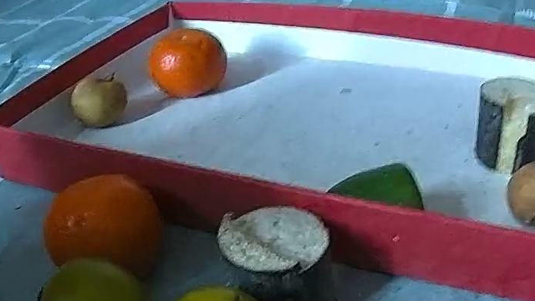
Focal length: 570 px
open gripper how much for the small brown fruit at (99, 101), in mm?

32mm.

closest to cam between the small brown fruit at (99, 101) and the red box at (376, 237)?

The red box.

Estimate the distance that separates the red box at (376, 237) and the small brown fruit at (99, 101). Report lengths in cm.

18cm.

